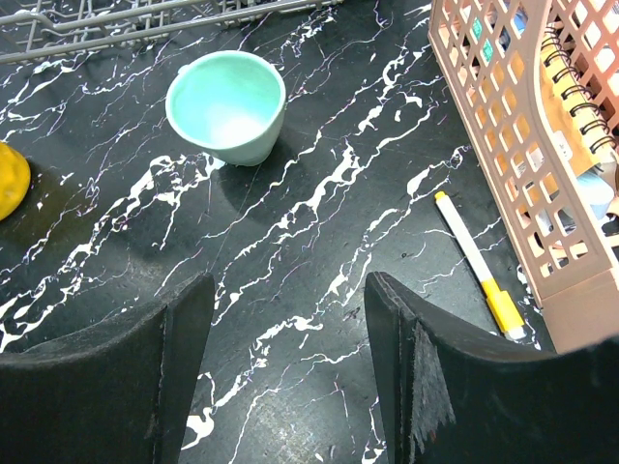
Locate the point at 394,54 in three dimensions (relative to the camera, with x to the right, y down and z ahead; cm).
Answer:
(7.6, -16.4, 34.3)

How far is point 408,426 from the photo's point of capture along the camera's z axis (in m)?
0.10

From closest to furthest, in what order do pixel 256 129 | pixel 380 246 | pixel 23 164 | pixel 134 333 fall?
pixel 134 333 < pixel 380 246 < pixel 256 129 < pixel 23 164

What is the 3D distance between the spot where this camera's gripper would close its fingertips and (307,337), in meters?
0.13

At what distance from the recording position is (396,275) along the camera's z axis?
0.904 ft

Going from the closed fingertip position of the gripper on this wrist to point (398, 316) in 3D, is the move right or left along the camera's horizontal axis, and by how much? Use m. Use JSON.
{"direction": "right", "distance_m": 0.032}

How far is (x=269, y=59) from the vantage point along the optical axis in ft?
1.20

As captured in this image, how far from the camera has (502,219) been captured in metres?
0.28

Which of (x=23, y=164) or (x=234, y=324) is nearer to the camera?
(x=234, y=324)

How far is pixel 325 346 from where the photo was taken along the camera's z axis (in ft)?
0.88

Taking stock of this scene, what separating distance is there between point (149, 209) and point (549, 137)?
30.0 cm

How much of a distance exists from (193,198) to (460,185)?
21.9cm

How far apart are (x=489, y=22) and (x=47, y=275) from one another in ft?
1.28

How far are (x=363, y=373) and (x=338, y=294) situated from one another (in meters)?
0.06

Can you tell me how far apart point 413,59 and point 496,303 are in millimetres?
223

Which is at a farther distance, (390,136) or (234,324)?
(390,136)

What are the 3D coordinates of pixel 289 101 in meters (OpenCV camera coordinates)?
(-0.019, -0.122, 0.345)

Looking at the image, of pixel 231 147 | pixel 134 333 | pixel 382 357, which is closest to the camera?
pixel 134 333

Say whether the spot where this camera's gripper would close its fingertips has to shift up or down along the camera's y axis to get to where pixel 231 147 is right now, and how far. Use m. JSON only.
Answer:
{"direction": "up", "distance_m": 0.078}

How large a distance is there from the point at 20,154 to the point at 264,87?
27.1 centimetres

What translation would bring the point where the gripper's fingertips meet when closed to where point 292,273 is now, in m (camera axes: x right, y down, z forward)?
(-0.005, 0.012, 0.140)

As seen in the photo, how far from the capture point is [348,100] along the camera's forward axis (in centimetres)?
33.5

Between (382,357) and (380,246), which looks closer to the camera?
(382,357)

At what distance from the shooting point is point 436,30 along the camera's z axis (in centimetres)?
32.1

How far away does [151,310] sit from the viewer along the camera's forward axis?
9.7cm

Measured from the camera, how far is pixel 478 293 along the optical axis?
0.26 m

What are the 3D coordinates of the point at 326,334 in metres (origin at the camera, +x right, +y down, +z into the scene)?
(0.012, 0.070, 0.270)
